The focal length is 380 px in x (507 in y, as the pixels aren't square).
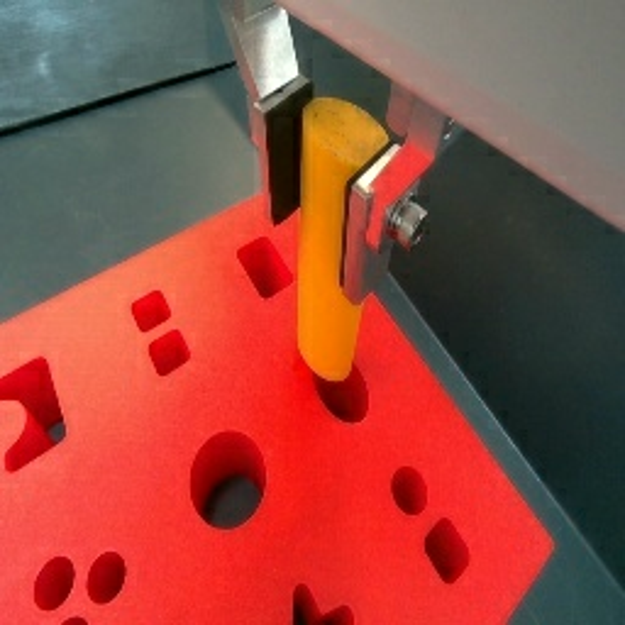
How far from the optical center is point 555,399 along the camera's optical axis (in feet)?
0.768

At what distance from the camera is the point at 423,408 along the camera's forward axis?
0.678 ft

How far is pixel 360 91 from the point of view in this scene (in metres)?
0.311

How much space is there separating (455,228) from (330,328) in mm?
143

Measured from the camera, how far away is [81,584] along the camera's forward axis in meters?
0.154

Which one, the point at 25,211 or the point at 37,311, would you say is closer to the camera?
the point at 37,311

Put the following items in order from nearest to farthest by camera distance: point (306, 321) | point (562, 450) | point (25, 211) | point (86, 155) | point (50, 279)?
point (306, 321) → point (562, 450) → point (50, 279) → point (25, 211) → point (86, 155)

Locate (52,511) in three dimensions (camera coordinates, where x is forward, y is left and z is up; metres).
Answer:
(0.165, 0.111, -0.065)

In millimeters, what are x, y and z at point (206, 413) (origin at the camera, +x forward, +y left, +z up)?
(193, 50, -39)

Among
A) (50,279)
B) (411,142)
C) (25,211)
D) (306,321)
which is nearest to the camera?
(411,142)

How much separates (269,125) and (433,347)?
0.203 m

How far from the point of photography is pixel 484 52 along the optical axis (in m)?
0.060

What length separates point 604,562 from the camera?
0.227m

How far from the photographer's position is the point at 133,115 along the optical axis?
375 millimetres

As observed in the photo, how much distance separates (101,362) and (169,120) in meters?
0.243

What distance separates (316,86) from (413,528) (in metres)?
0.292

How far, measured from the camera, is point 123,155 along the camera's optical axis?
348 mm

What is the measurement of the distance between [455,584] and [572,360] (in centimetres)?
12.8

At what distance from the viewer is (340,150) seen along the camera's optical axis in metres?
0.123

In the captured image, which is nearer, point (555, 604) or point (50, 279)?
point (555, 604)

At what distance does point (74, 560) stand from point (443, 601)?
15.8 centimetres

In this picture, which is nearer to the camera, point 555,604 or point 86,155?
point 555,604

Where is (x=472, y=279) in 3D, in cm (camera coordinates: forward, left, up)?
(26.3, -11.6, 1.7)
